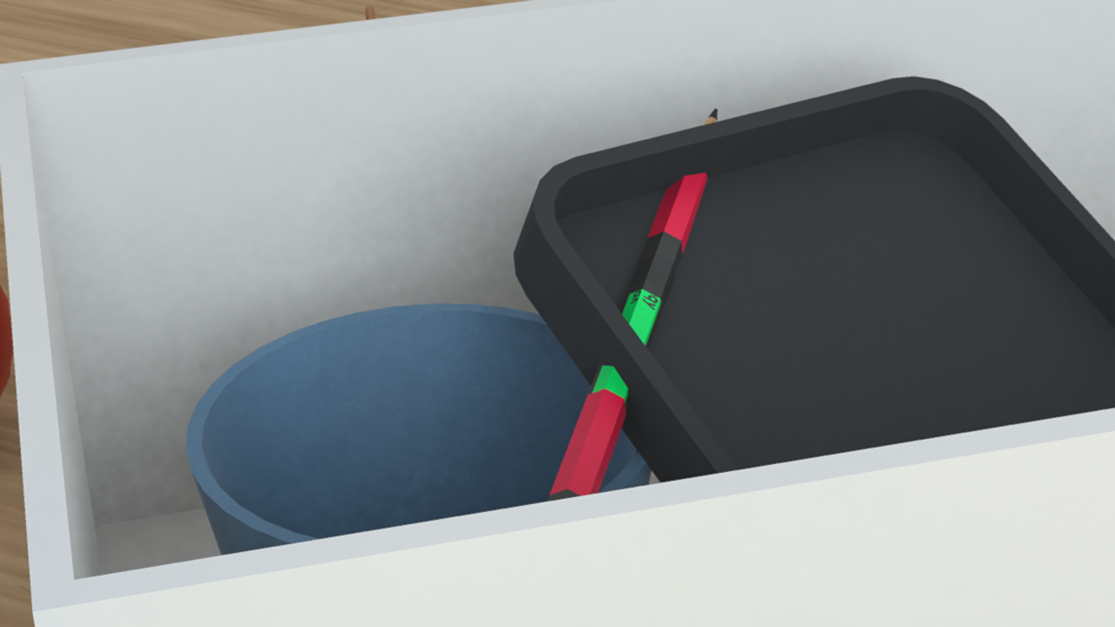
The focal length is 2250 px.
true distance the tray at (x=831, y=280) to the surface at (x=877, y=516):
12.1 cm
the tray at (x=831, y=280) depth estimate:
45.5 cm
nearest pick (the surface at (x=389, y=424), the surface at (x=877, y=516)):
the surface at (x=877, y=516)
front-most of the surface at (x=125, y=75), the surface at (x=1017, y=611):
the surface at (x=1017, y=611)
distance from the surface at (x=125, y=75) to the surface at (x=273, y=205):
4.6 cm
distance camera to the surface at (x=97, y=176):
49.2 cm
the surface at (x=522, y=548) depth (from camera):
32.6 cm
